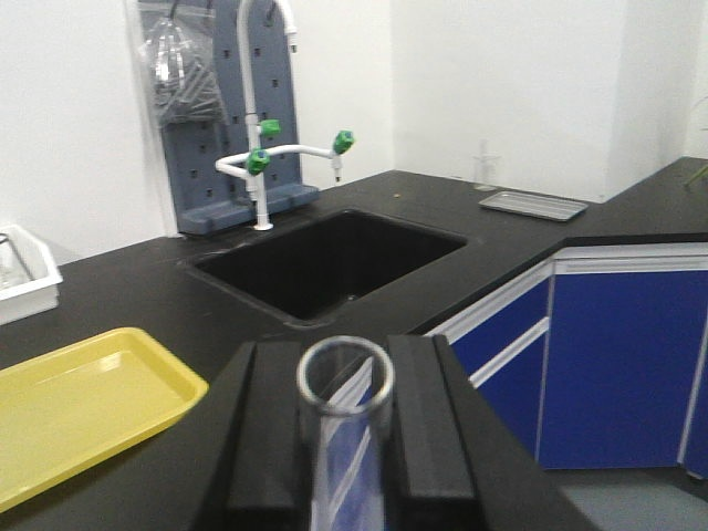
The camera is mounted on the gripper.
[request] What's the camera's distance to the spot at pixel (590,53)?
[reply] The spot at pixel (590,53) sits about 134.3 cm away.
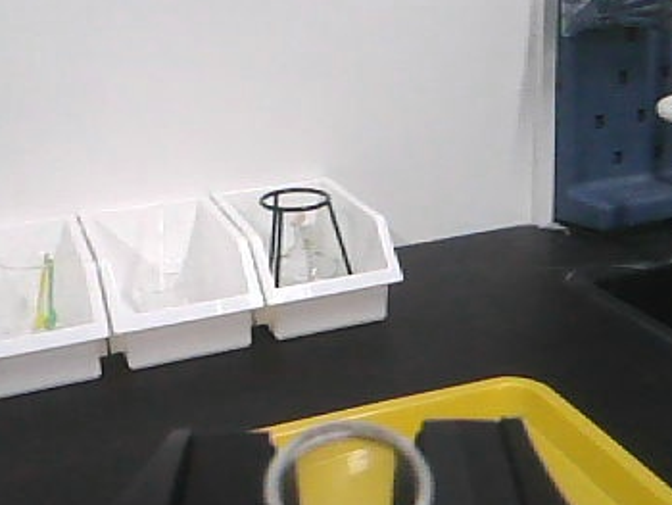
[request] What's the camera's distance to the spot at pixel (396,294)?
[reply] The spot at pixel (396,294) sits about 113.4 cm away.
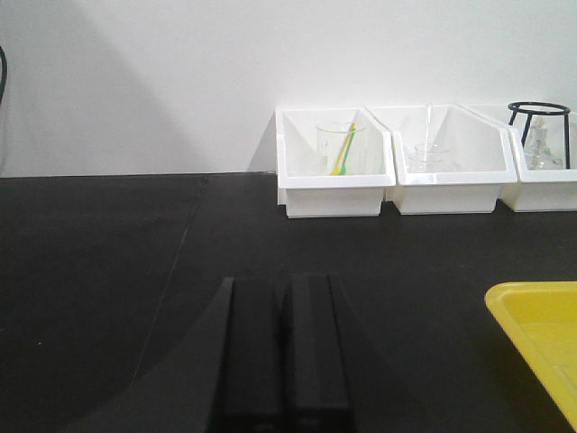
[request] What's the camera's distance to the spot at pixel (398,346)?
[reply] The spot at pixel (398,346) sits about 38.0 cm away.
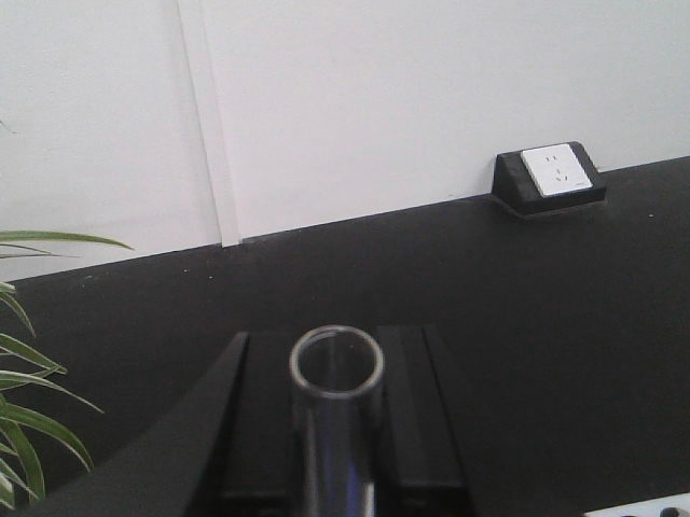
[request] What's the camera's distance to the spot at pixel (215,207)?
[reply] The spot at pixel (215,207) sits about 75.4 cm away.
